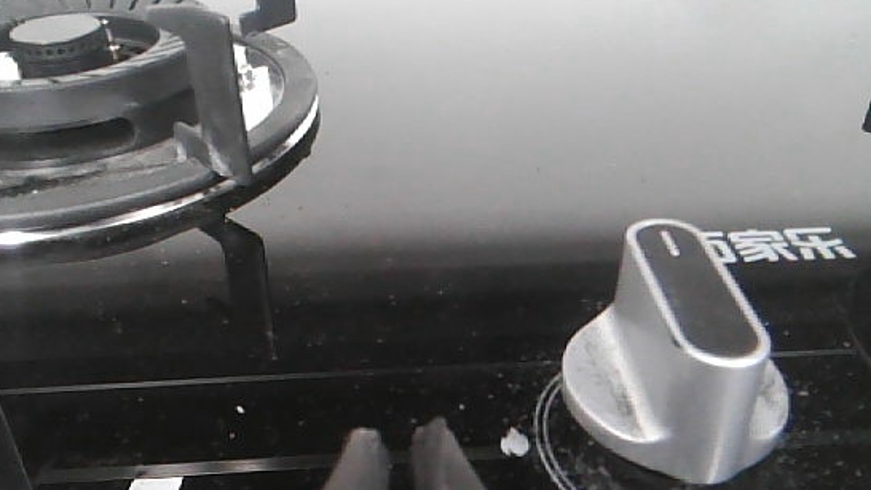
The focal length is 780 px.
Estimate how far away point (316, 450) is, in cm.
16.5
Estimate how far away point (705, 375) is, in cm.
12.3
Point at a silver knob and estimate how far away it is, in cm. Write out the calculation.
Position in the image: (673, 382)
Opposite edges: (636, 461), (731, 279)
Size in pixels = sqrt((731 - 636)^2 + (461 - 279)^2) = 205 px
True size: about 3.6 cm
Distance = focal length * true size / size in pixels = 780 * 3.6 / 205 = 13.7 cm
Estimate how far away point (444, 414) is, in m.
0.170
